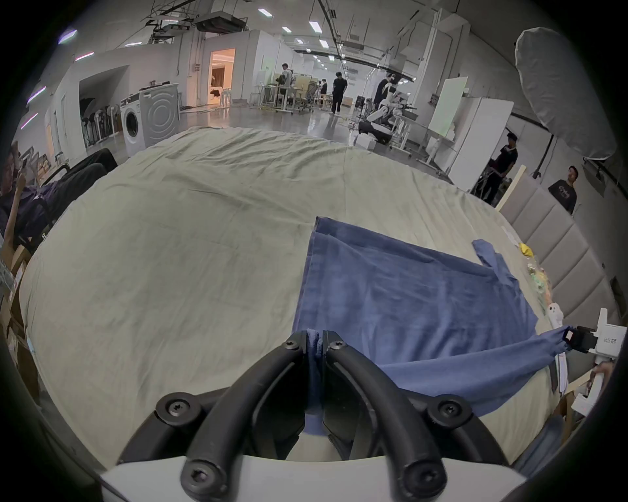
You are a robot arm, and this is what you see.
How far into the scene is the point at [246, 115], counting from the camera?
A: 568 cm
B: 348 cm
B
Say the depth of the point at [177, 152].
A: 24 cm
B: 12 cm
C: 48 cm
C
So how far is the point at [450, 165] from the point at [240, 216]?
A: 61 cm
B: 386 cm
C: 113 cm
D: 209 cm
B
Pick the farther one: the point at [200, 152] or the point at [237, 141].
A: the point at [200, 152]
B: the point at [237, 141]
B
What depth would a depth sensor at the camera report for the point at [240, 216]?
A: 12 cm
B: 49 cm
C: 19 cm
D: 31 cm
D
